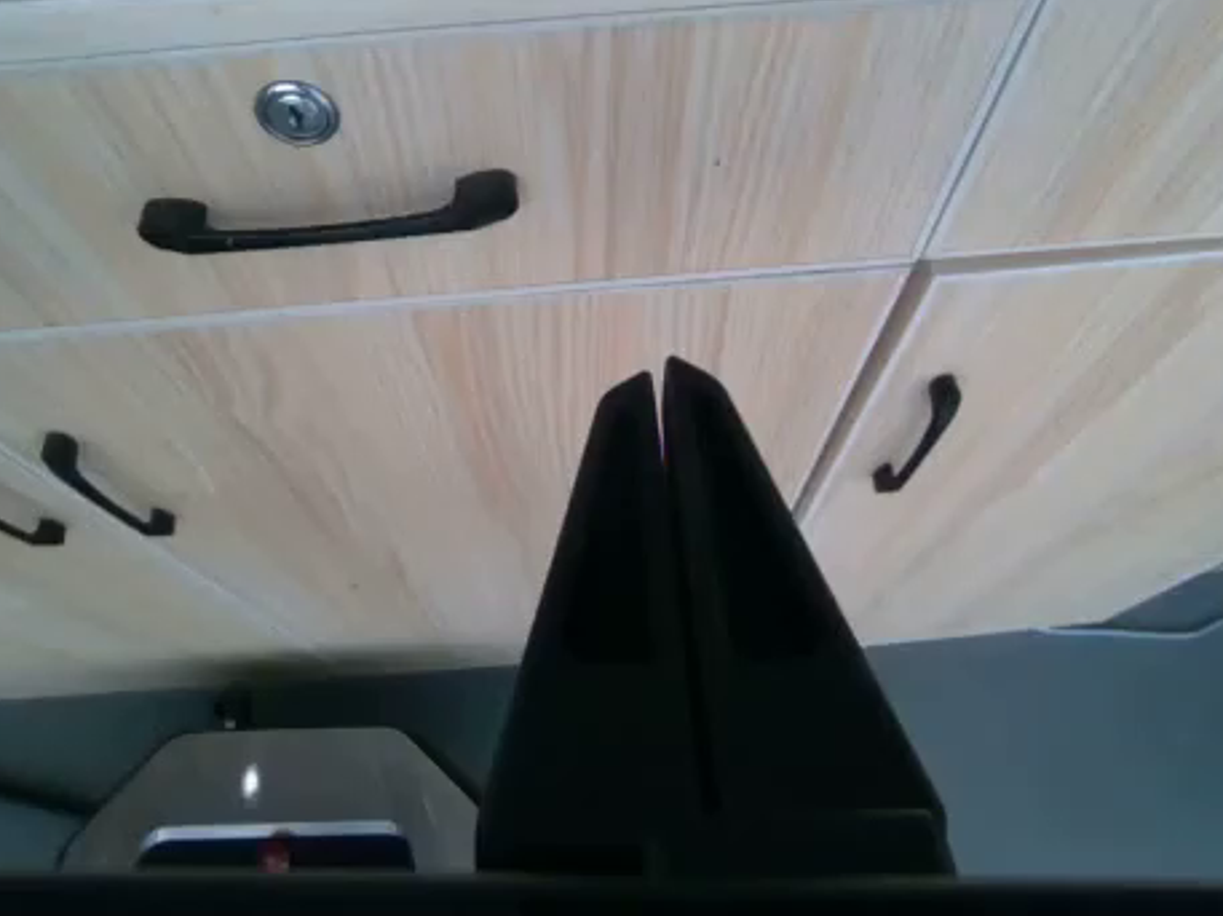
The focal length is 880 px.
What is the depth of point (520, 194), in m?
0.299
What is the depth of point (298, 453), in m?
0.463
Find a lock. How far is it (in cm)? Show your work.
Position in the image: (301, 113)
Endpoints: (255, 113), (338, 113)
Size in pixels = 338 − 255 = 83 px
True size ≈ 2.4 cm
Depth = focal length × true size / size in pixels = 880 × 2.4 / 83 = 25.4 cm
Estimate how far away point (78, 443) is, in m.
0.427
